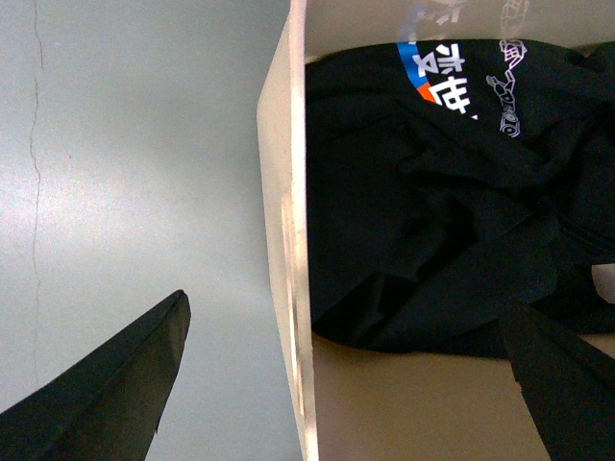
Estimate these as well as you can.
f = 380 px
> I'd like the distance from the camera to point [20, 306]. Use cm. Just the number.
28.5
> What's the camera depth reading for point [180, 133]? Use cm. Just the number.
28.5
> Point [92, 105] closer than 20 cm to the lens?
no
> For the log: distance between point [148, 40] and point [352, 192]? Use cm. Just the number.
18.0
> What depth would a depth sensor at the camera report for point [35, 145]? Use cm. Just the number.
26.6
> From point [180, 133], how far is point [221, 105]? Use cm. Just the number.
3.7
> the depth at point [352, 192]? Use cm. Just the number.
28.5
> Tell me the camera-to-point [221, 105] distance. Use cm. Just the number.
28.7
